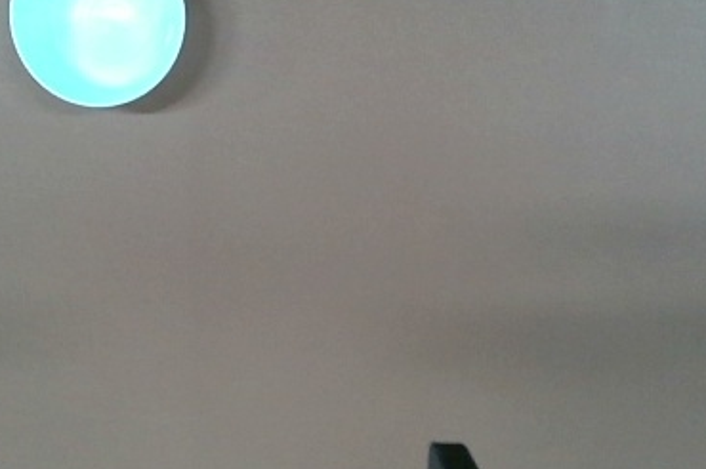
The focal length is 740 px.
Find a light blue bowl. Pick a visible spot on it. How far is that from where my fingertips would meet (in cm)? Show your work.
Where the fingertips would meet: pixel (217, 458), depth ~ 16.4 cm
Light blue bowl: pixel (98, 4), depth ~ 52.9 cm
Ahead = object depth - fingertip depth = 52.9 - 16.4 = 36.5 cm
Right of the fingertips ~ -11.0 cm
Down from the fingertips ~ -19.3 cm
Straight-line distance = sqrt(ahead**2 + right**2 + down**2) = sqrt(36.5**2 + (-11.0)**2 + (-19.3)**2) = 42.7 cm
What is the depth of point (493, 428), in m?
0.562
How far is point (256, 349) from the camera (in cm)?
56.7
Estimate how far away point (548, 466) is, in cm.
56.4
